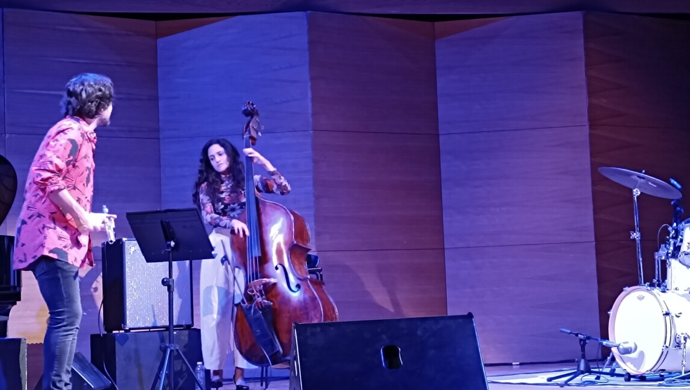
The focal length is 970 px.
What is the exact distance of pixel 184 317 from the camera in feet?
20.3

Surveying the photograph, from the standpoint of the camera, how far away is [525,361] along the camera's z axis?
23.6 ft

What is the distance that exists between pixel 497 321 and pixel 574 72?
1.96 m

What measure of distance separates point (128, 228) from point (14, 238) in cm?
156

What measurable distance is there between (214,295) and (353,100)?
79.0 inches

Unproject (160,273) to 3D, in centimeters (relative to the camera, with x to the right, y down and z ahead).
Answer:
(-115, 49, 613)

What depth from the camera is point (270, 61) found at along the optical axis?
280 inches

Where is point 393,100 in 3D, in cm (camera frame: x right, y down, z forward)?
(36, -71, 733)

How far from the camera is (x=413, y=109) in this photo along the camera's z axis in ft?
24.3

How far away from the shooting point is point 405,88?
24.3 feet

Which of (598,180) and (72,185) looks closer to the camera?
(72,185)

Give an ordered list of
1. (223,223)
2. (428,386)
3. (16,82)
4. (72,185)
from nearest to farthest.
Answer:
1. (428,386)
2. (72,185)
3. (223,223)
4. (16,82)

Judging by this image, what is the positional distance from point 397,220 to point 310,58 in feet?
4.46

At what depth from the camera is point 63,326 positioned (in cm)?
421

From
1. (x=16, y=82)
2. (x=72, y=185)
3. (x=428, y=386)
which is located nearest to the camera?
(x=428, y=386)

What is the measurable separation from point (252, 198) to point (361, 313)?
5.92 ft

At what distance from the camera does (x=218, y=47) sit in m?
7.18

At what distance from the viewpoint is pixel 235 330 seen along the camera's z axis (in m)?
5.52

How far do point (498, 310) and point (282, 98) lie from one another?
2.24 metres

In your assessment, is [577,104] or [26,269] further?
[577,104]

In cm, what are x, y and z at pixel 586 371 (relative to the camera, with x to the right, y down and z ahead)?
(134, 98, 537)

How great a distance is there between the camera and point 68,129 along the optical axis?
4.26m

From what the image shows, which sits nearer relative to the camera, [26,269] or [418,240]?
[26,269]
